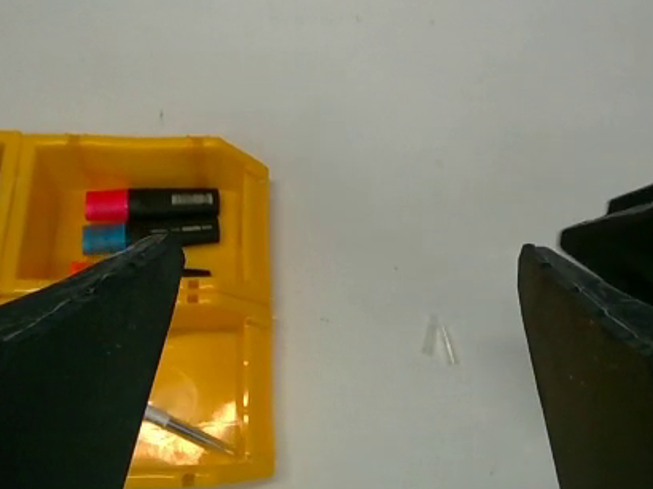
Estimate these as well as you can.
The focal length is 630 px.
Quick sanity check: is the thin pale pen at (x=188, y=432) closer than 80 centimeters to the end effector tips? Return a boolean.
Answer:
true
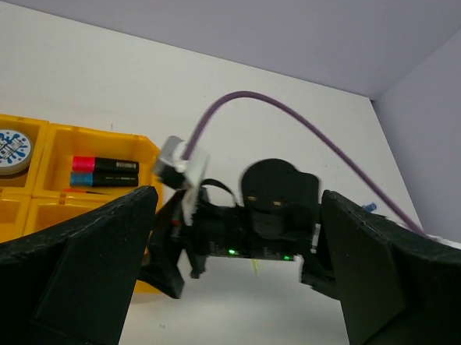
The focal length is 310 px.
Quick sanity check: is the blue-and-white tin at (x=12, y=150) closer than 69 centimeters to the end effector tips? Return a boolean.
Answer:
true
